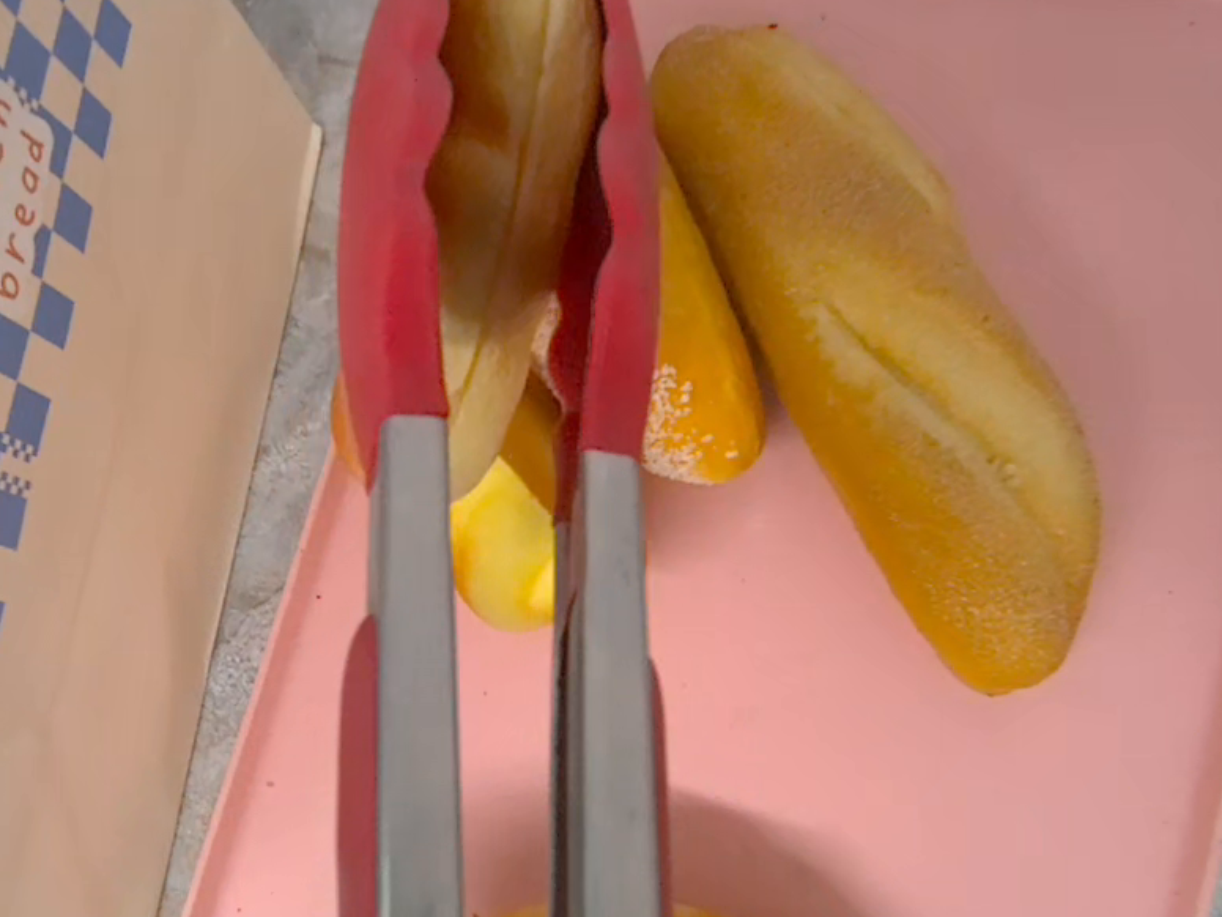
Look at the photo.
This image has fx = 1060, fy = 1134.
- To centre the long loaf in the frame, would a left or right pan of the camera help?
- Right
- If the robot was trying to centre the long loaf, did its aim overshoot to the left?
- Yes
